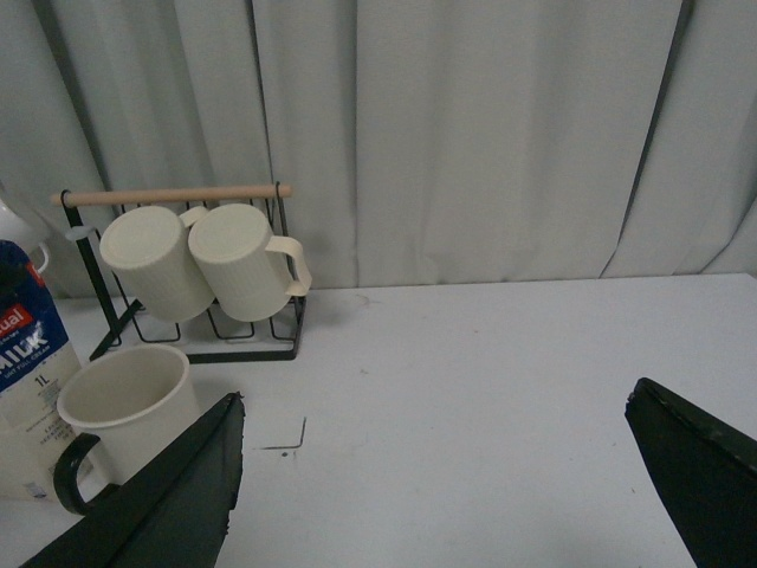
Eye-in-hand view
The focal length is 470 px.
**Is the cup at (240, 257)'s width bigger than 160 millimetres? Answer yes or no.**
No.

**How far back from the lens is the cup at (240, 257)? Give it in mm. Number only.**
414

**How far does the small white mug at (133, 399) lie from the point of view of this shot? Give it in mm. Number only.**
404

